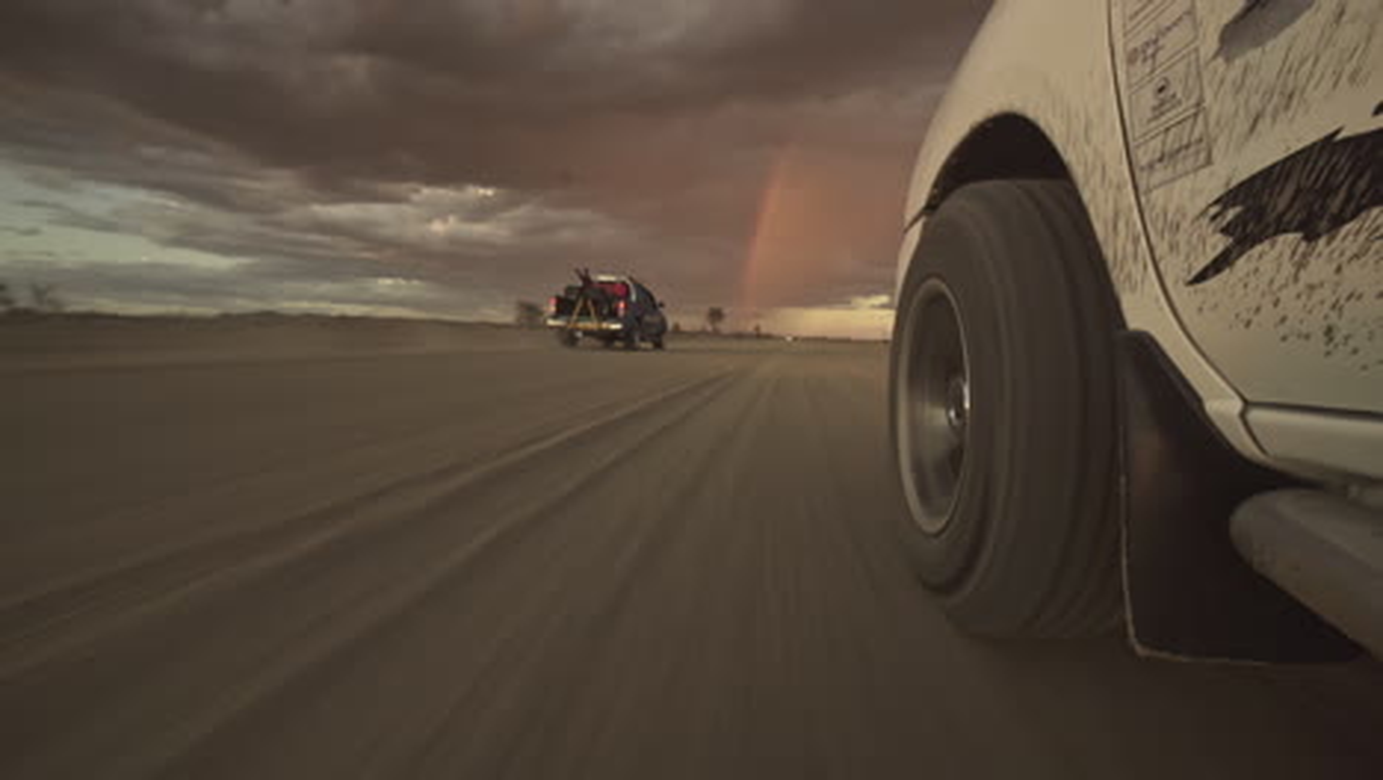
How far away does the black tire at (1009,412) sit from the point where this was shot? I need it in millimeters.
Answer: 1445 millimeters
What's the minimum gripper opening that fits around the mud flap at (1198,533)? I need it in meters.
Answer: 0.275 meters
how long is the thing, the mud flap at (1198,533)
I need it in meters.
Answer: 0.526 meters
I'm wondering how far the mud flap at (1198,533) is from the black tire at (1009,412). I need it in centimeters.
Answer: 36.0 centimeters
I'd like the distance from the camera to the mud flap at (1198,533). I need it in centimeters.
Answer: 118.5 centimeters
